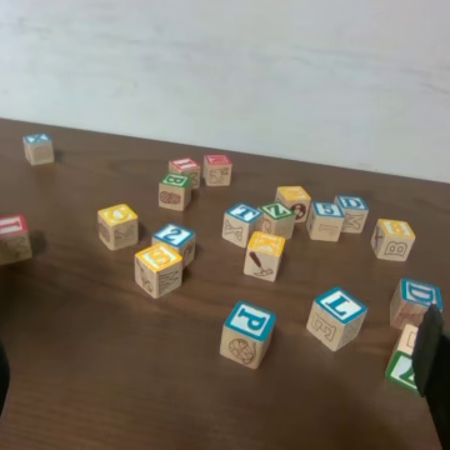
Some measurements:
| remaining fingertip advance to the cube at x=246, y=333 | 15 centimeters |
| the cube at x=246, y=333 side relative to gripper (left/right) | right |
